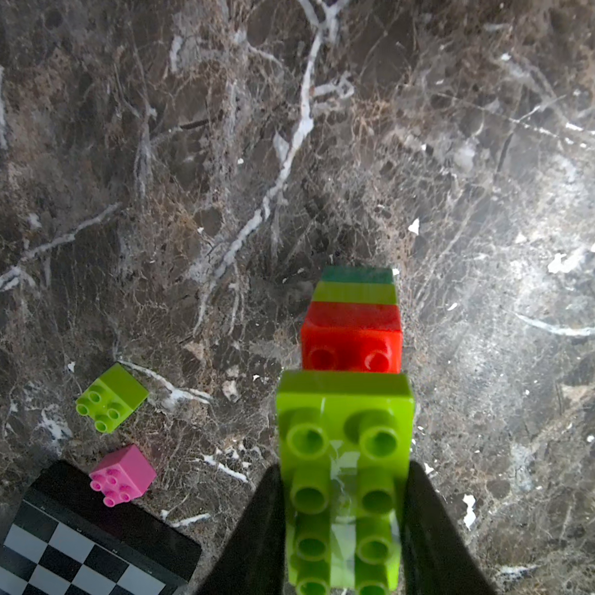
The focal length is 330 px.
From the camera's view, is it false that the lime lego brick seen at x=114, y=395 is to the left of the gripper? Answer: no
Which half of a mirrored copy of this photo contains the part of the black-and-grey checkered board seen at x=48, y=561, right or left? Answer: right
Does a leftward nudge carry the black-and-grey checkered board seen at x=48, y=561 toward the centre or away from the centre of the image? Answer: away from the centre
